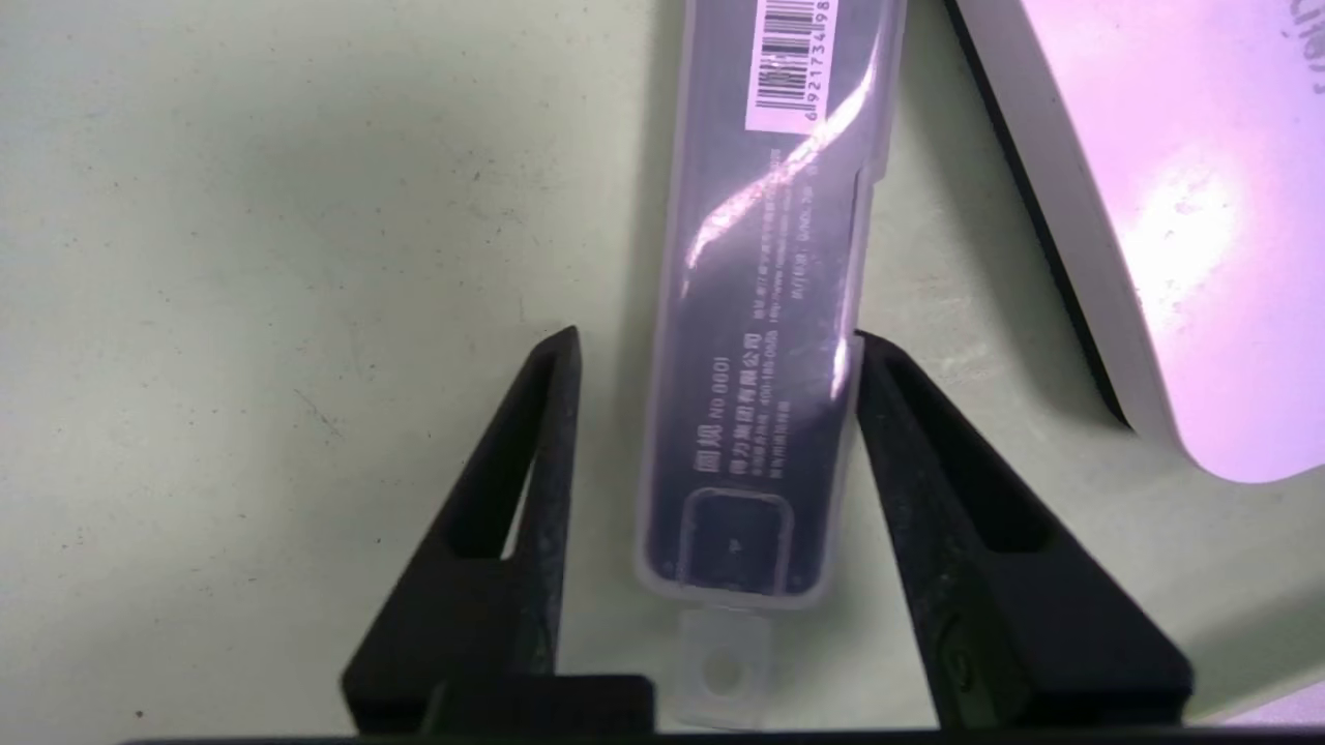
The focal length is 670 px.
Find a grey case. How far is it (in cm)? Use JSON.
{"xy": [762, 309], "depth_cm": 11.3}
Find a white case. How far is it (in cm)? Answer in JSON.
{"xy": [1191, 228], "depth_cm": 9.2}
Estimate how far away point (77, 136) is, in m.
0.133
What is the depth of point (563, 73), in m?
0.125
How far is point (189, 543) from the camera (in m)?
0.140
